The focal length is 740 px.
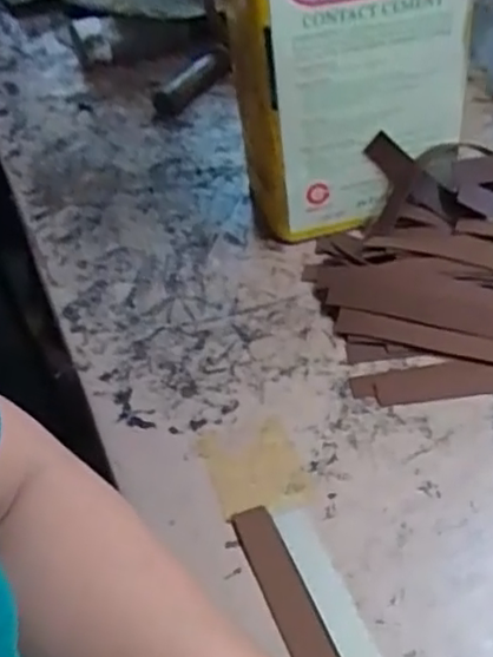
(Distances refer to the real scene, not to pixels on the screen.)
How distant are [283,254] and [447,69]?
0.18 m

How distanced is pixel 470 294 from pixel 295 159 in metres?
0.17

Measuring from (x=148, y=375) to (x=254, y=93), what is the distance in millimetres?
209

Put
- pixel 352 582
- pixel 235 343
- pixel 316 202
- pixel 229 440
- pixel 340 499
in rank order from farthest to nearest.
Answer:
pixel 316 202 > pixel 235 343 > pixel 229 440 > pixel 340 499 > pixel 352 582

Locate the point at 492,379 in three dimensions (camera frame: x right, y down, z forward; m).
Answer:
(0.159, 0.032, 0.469)

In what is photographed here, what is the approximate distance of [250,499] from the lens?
1.376ft

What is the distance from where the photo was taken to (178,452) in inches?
18.05

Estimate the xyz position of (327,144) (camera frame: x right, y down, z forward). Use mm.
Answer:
(60, -131, 564)

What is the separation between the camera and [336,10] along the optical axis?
0.51 metres

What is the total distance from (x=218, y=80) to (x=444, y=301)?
0.45 metres

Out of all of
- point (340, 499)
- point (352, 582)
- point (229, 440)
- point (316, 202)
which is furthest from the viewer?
point (316, 202)

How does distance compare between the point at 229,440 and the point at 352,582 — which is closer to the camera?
the point at 352,582

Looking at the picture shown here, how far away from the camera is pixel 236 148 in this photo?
72.6cm

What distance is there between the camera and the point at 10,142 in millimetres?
786

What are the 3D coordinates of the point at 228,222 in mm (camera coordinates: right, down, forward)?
(-13, -85, 647)

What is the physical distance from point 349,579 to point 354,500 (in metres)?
0.05

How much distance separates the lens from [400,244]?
556 millimetres

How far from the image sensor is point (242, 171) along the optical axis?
27.49 inches

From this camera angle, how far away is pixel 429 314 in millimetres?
503

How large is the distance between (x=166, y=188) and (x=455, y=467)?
392 millimetres

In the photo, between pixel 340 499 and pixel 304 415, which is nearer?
pixel 340 499

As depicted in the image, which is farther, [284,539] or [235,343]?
[235,343]

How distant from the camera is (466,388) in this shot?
0.47 meters
